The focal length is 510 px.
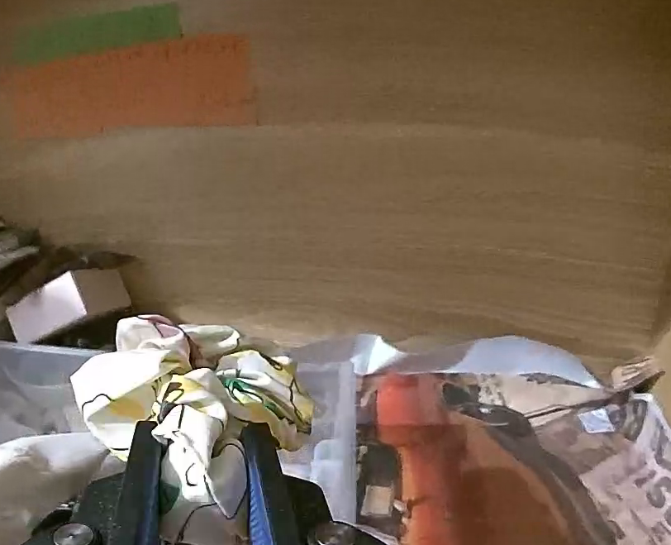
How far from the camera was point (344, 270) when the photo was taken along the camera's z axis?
374 millimetres

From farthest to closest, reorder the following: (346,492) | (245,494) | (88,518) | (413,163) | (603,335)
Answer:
1. (603,335)
2. (413,163)
3. (346,492)
4. (245,494)
5. (88,518)

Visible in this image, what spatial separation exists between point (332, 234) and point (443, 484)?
0.608ft

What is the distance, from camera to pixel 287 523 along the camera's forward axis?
0.264ft

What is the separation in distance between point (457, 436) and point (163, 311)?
0.830 ft

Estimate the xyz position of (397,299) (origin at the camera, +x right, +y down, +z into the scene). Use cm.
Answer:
(4.6, 1.9, 37.9)

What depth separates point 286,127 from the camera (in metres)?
0.34

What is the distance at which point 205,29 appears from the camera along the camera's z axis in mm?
312

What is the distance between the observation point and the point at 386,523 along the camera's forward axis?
10.74 inches

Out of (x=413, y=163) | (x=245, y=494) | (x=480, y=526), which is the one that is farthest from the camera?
(x=413, y=163)

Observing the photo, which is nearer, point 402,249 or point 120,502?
point 120,502

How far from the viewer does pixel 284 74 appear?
0.32m

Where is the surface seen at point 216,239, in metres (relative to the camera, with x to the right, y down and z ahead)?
(-0.088, -0.025, 0.374)

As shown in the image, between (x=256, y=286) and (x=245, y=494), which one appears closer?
(x=245, y=494)

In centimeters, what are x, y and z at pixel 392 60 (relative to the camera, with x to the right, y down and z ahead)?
(4.3, -13.6, 31.2)

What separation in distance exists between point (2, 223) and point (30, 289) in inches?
4.27

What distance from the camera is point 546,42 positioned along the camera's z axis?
294mm

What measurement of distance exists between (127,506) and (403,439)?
291 mm

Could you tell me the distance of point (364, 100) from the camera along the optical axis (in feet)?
1.07

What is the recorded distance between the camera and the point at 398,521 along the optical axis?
274 millimetres

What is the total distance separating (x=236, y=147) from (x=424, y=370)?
0.711 ft

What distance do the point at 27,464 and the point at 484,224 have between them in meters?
0.33

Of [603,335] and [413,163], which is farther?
[603,335]
